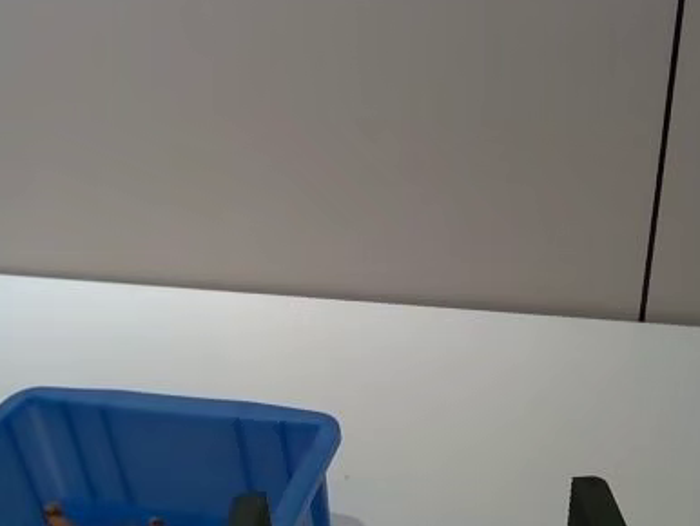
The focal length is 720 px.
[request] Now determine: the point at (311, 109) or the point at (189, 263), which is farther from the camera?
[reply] the point at (189, 263)
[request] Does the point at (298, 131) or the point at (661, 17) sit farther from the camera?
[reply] the point at (298, 131)
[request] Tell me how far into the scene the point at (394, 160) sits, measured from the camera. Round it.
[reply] 54cm
